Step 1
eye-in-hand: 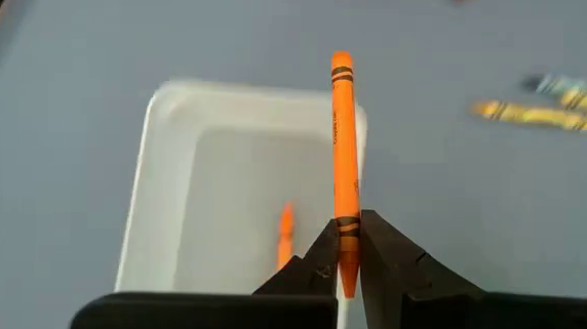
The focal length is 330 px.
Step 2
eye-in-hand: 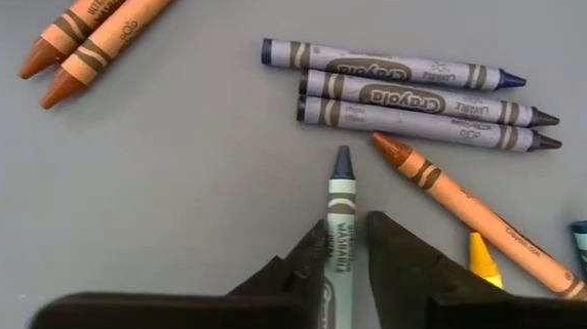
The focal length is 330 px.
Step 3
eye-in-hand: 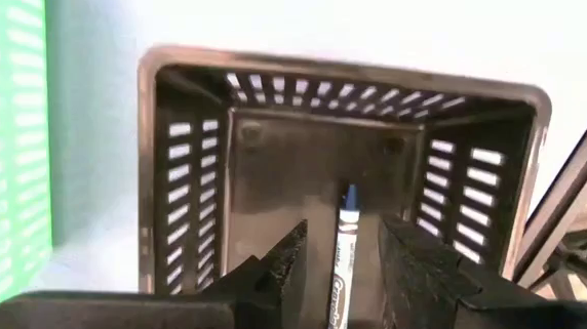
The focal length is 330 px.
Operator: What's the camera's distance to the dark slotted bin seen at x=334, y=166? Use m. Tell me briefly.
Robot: Maybe 0.148 m.
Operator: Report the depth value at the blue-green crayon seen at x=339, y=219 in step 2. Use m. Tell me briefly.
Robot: 0.099 m, roughly.
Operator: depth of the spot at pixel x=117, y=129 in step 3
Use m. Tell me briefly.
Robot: 0.147 m or so.
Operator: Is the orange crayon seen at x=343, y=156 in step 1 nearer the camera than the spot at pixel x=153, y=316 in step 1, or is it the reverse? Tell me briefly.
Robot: Going with the spot at pixel x=153, y=316 in step 1.
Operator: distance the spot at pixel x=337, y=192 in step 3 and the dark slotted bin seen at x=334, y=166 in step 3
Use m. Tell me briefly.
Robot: ~0.012 m
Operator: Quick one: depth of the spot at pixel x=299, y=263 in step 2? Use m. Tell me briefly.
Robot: Maybe 0.069 m.
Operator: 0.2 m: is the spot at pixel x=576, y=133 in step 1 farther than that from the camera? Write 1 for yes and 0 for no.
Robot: 1
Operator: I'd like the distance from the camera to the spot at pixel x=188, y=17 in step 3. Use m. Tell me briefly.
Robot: Looks like 0.138 m.
